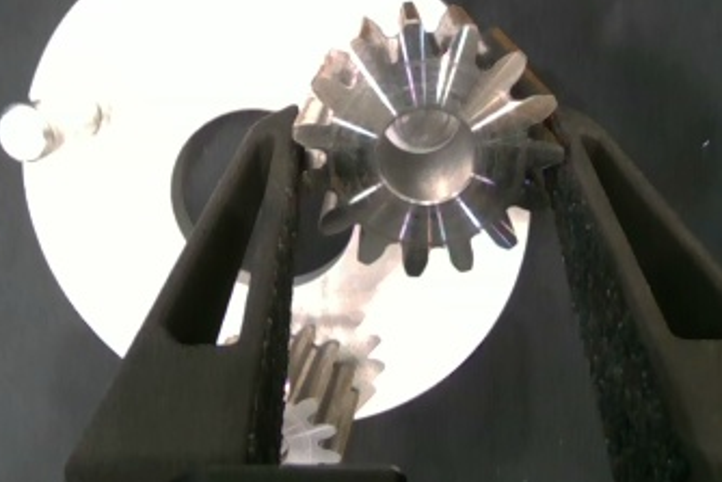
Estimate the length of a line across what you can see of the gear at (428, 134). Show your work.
Real span: about 3.9 cm
Opposite edges: (362, 260), (479, 41)
Span in pixels = sqrt((479 - 362)^2 + (260 - 41)^2) = 248 px
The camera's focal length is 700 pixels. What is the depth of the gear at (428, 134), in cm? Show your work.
Depth = focal length * real span / span in pixels = 700 * 3.9 / 248 = 11.0 cm
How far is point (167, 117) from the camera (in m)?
0.180
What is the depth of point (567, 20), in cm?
16.4
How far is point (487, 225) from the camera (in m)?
0.110
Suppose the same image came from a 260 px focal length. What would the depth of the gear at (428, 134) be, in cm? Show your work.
Depth = focal length * real span / span in pixels = 260 * 3.9 / 248 = 4.1 cm
